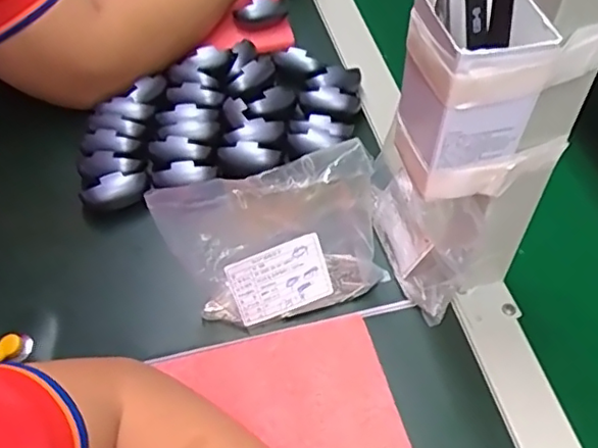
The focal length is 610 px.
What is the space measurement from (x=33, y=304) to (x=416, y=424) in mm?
303

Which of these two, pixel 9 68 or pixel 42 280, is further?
pixel 9 68

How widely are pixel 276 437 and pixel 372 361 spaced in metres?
0.08

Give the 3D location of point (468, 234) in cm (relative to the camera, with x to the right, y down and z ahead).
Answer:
(11.1, 0.7, 39.5)

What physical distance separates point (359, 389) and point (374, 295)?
0.09m

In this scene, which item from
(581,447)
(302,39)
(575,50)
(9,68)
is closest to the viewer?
(575,50)

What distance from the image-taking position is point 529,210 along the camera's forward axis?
1.290 feet

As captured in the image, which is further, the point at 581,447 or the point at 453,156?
the point at 581,447

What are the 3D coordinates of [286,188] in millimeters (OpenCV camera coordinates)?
(-8, -22, 397)

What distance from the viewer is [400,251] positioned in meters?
0.47

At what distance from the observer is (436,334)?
440 mm

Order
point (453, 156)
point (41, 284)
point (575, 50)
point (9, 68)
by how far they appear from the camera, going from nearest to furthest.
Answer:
point (575, 50), point (453, 156), point (41, 284), point (9, 68)

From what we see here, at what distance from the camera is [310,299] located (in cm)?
44.8

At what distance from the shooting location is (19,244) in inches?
20.67

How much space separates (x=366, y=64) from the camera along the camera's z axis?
601 mm

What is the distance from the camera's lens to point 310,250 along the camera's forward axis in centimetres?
43.7

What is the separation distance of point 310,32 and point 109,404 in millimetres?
451

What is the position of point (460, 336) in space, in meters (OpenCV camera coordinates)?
(0.119, 0.083, 0.440)

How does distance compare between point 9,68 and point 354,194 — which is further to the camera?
point 9,68

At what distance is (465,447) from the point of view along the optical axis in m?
0.38

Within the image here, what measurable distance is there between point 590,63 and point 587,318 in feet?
0.70

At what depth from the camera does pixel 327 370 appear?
411 millimetres

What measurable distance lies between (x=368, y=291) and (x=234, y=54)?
0.27 m
